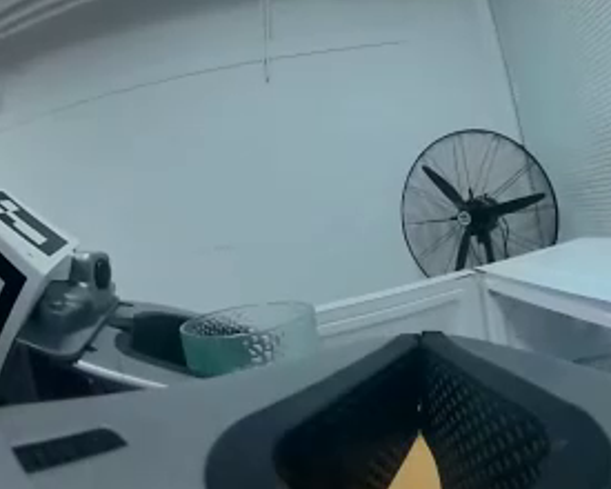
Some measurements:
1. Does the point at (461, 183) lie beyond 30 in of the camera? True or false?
True.
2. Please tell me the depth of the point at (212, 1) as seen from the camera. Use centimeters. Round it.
191 cm.
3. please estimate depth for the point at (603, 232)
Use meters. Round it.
0.89 m.
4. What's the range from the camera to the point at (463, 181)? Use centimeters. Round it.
134 cm.
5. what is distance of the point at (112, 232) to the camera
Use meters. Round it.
2.16 m.
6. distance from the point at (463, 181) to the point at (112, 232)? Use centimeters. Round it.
209 cm.
